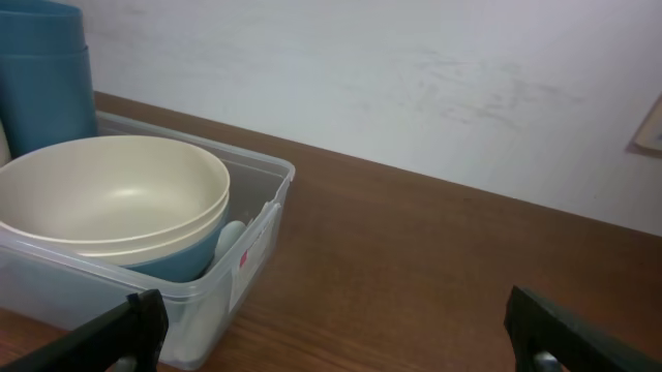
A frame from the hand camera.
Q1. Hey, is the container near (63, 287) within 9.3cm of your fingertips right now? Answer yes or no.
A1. No.

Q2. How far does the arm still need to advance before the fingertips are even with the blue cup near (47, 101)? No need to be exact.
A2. 8in.

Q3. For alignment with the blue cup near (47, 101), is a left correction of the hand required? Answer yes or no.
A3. Yes.

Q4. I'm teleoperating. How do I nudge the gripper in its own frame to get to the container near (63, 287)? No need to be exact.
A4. Left 7in, down 3in, forward 4in.

